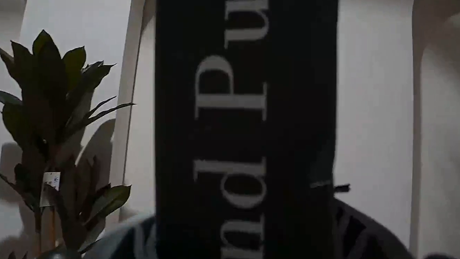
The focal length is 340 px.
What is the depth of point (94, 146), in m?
1.36
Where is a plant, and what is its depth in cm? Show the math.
Location: (48, 117)
Edge pixels: (0, 50), (111, 212)
Apparent span = √((111 − 0)² + (212 − 50)²) = 196 px
Actual span ≈ 71.6 cm
Depth = focal length × actual span ÷ apparent span = 340 × 71.6 ÷ 196 = 124.2 cm
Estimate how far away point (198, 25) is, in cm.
8.0
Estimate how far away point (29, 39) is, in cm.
140.4
